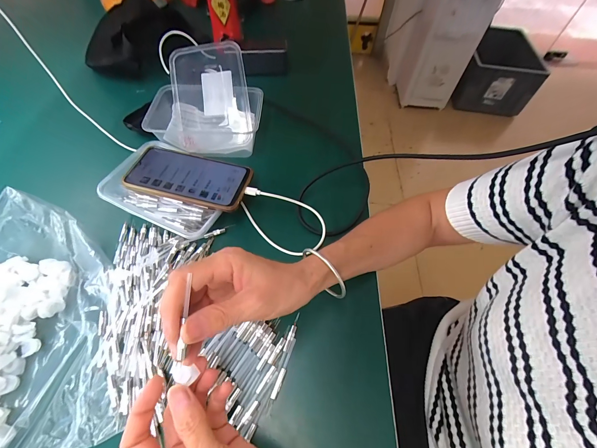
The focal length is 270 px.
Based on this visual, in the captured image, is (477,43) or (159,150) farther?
(477,43)

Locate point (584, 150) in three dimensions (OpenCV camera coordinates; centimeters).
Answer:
(22.3, -5.7, 21.3)

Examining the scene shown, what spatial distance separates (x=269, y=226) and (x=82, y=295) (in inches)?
9.32

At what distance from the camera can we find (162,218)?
1.171 feet

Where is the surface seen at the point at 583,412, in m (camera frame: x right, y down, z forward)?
(0.189, 0.125, 0.180)

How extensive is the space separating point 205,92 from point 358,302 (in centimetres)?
41.2

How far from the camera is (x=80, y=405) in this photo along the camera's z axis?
0.265 metres

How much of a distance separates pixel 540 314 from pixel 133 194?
47.5 cm

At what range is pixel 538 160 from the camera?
251 mm

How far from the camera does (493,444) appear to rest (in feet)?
0.772

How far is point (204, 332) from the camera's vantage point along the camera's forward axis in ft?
0.630

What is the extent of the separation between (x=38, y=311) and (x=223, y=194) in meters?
0.240

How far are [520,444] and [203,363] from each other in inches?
10.13

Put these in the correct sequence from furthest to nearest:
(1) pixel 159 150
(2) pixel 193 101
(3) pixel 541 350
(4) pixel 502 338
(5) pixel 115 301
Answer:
1. (2) pixel 193 101
2. (1) pixel 159 150
3. (5) pixel 115 301
4. (4) pixel 502 338
5. (3) pixel 541 350

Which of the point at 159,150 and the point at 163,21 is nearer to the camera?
the point at 159,150

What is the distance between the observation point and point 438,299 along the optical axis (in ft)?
1.639

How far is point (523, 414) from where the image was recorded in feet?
0.723

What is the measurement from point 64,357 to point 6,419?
0.062 m

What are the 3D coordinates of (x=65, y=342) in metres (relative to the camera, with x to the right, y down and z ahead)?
(-0.255, 0.130, 0.298)

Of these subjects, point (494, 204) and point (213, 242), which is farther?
point (213, 242)

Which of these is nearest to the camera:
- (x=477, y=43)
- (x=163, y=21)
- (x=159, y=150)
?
(x=159, y=150)

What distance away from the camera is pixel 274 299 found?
8.56 inches

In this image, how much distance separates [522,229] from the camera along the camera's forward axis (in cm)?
26.5
